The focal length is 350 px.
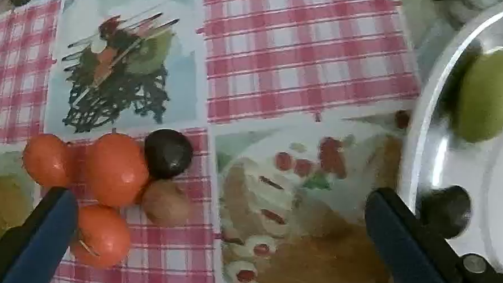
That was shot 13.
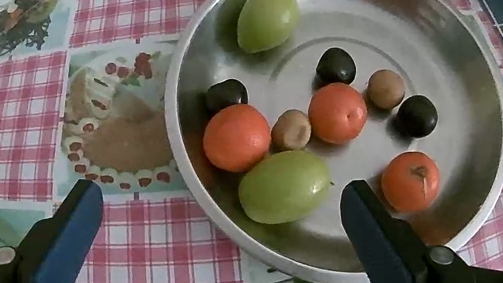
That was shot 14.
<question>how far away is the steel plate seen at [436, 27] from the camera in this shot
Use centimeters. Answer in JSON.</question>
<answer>{"answer_cm": 23.4}</answer>
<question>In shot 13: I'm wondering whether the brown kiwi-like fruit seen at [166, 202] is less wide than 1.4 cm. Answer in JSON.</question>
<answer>{"answer": false}</answer>
